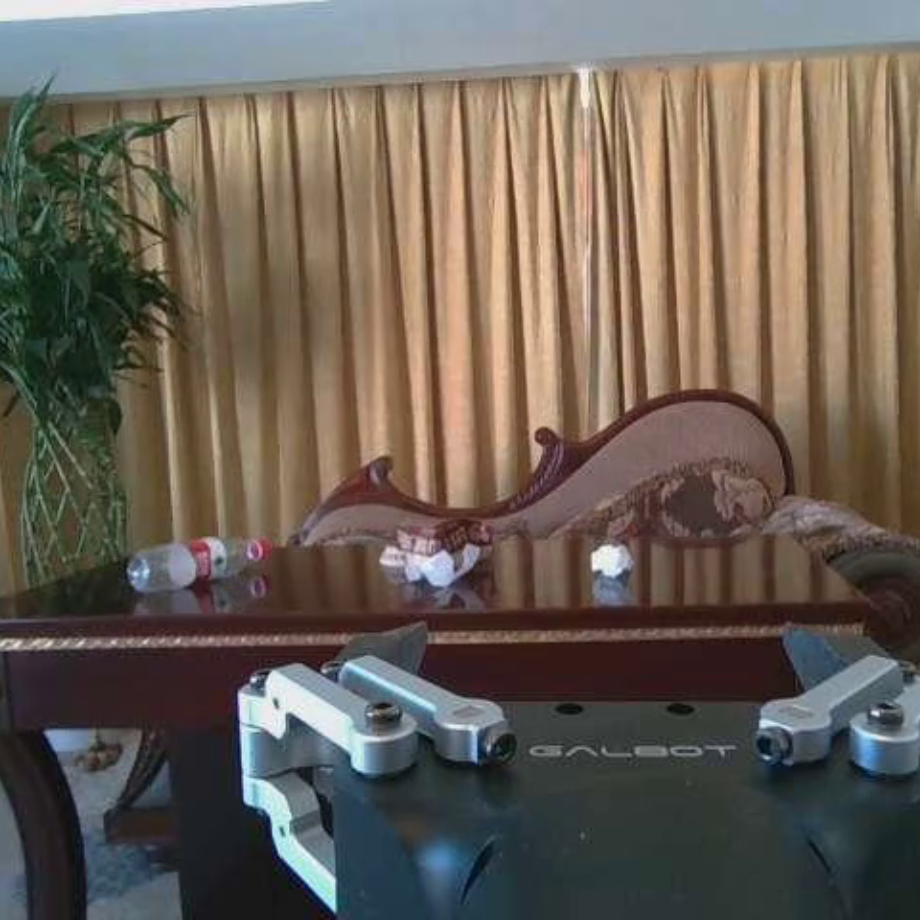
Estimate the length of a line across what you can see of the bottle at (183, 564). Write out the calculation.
Actual span ≈ 20.7 cm
Endpoints: (127, 574), (267, 550)
Apparent span = sqrt((267 - 127)^2 + (574 - 550)^2) = 142 px
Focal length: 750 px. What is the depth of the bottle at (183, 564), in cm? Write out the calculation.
Depth = focal length * actual span / apparent span = 750 * 20.7 / 142 = 109.3 cm
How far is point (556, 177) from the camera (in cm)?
296.7
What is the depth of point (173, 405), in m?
3.100
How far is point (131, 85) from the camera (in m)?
2.748
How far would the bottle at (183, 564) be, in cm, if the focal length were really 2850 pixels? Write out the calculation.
Depth = focal length * actual span / apparent span = 2850 * 20.7 / 142 = 415.5 cm
